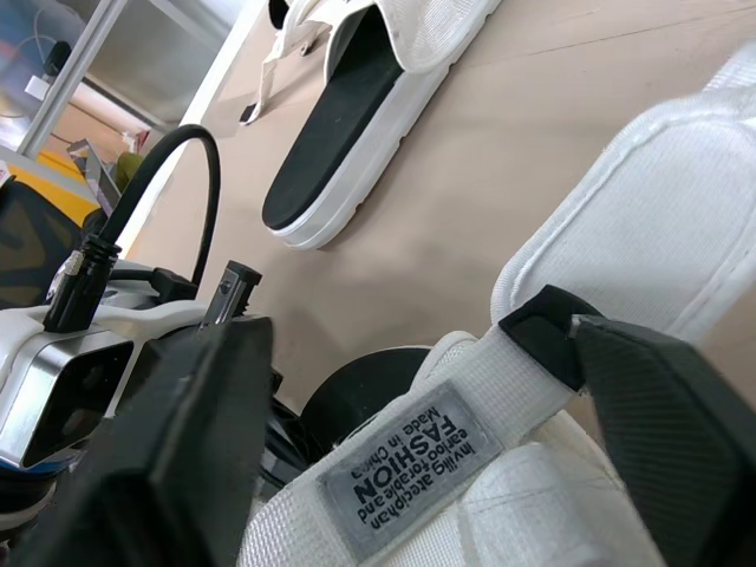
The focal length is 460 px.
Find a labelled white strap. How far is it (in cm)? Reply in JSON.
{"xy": [384, 483], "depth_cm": 9.8}
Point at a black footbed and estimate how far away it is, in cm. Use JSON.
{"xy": [366, 73], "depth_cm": 25.9}
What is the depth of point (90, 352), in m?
0.15
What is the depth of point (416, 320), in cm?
20.5
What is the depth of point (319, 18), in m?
0.29
